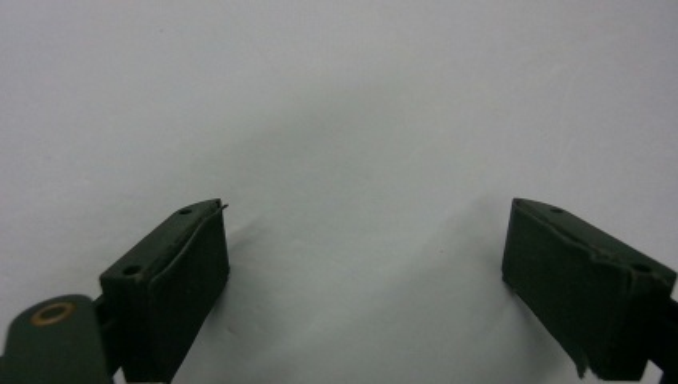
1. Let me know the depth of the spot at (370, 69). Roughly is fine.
14 centimetres
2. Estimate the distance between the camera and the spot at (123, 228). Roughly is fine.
11 centimetres
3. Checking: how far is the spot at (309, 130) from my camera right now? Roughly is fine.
12 centimetres
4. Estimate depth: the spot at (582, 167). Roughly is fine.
12 centimetres
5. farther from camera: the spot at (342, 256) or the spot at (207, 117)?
The spot at (207, 117)
